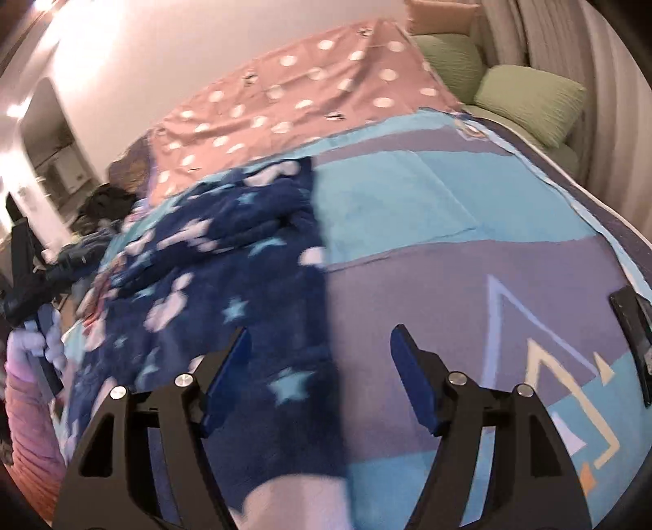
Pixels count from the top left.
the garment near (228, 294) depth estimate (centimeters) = 24.1
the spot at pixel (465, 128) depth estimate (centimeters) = 48.3
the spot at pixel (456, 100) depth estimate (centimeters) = 74.4
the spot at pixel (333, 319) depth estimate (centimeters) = 18.8
